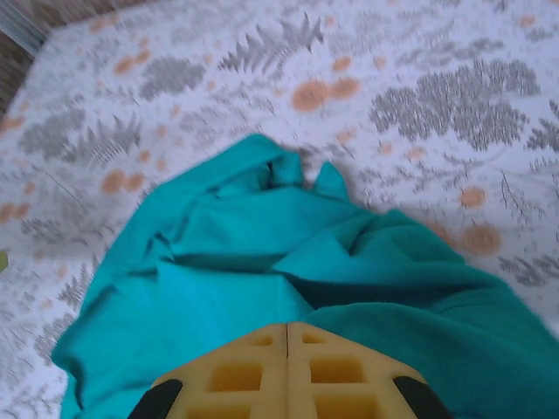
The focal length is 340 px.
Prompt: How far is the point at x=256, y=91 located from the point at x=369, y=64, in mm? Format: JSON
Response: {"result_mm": 144}

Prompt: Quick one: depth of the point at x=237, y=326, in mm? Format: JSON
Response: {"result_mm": 279}

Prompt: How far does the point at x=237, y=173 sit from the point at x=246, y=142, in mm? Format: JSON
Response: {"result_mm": 50}

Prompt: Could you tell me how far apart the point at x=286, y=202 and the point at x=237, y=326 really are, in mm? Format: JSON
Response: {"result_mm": 117}

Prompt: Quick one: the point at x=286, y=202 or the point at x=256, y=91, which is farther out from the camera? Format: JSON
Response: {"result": "point at x=256, y=91"}

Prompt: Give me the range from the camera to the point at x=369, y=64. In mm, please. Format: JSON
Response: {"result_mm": 394}

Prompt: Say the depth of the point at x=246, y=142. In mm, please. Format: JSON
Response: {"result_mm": 392}

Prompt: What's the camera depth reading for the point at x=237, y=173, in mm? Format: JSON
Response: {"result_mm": 360}

